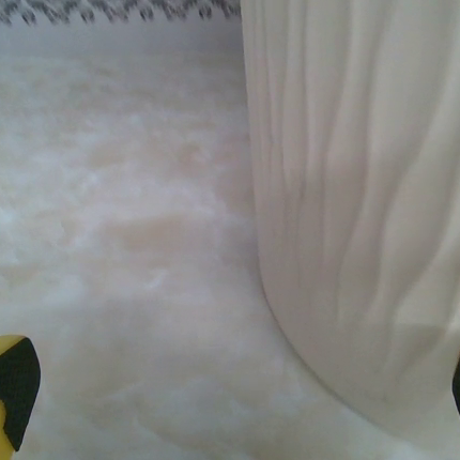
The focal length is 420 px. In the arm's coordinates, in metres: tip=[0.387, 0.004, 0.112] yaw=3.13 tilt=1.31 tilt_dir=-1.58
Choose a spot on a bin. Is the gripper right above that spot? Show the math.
Bin: pixel (422, 162)
Going straight down, the gripper lands: below the image
Error right in the image ≈ 0.036 m
Error up in the image ≈ 0.024 m
Image right, in the arm's axes = (cos(yaw), sin(yaw)) = (cos(3.13), sin(3.13)) = (-1.000, 0.012)
Image up, in the arm's axes = (-sin(yaw), cos(yaw)) = (-0.012, -1.000)
Move = error right × image right + error up × image up = 0.036 × (-1.000, 0.012) + 0.024 × (-0.012, -1.000) = (-0.036, -0.024) m
Goal = tip + move = (0.387, 0.004) + (-0.036, -0.024) = (0.351, -0.020) m
Distance to move = √((-0.036)² + (-0.024)²) = 0.043 m
Lined up (within 0.02 m)? 0.043 ≥ 0.02, so no
